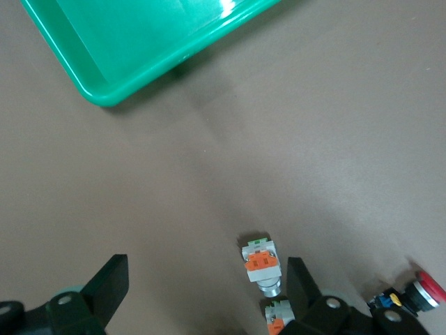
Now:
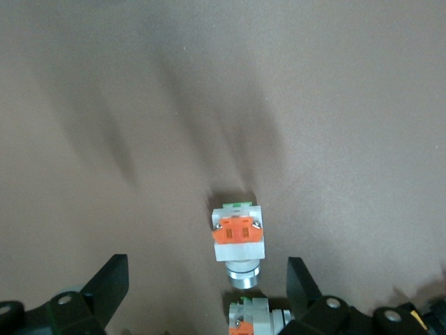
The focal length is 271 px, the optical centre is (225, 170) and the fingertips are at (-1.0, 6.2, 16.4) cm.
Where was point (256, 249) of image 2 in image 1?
[275, 270]
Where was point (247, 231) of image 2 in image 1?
[267, 260]
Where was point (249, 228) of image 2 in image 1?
[268, 258]
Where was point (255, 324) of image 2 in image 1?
[284, 319]
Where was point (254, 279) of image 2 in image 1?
[277, 289]
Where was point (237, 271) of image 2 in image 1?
[266, 286]
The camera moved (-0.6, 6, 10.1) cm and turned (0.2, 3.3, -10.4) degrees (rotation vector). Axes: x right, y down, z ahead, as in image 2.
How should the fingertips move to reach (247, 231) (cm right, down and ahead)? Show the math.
Match in image 1: (267, 260)
Lens distortion: small
Corrected for the turn = (267, 260) rotated by (-0.2, -3.3, 10.4) degrees = (234, 265)
Shift in y = 265 - 231 = 34 px
Pixels from centre = 265 - 170 = 95 px
Depth = (focal length * move down - pixels from centre * move ahead) / shift = (271 * 6 - 95 * 10.1) / 34 = (1626 - 959.5) / 34 = 666.5 / 34 = 19.6 cm
Right of the camera = (x - centre x) * depth / focal length = (247 - 225) * 19.6 / 271 = 1.6 cm
Down from the camera = (y - centre y) * depth / focal length = (231 - 170) * 19.6 / 271 = 4.4 cm
From the fingertips = (right, down, depth) - fingertips = (1.6, 4.4, 19.6) - (-1.0, 6.2, 16.4) = (2.6, -1.8, 3.2) cm
Between the fingers? no
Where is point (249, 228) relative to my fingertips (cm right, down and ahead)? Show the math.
Match in image 1: (268, 258)
Lens distortion: small
Corrected for the turn = (268, 258) rotated by (-0.2, -3.3, 10.4) degrees = (236, 263)
Shift in y = 263 - 228 = 35 px
Pixels from centre = 263 - 170 = 93 px
Depth = (focal length * move down - pixels from centre * move ahead) / shift = (271 * 6 - 93 * 10.1) / 35 = (1626 - 939.3) / 35 = 686.7 / 35 = 19.6 cm
Right of the camera = (x - centre x) * depth / focal length = (249 - 225) * 19.6 / 271 = 1.7 cm
Down from the camera = (y - centre y) * depth / focal length = (228 - 170) * 19.6 / 271 = 4.2 cm
From the fingertips = (right, down, depth) - fingertips = (1.7, 4.2, 19.6) - (-1.0, 6.2, 16.4) = (2.7, -2.0, 3.2) cm
Between the fingers? no
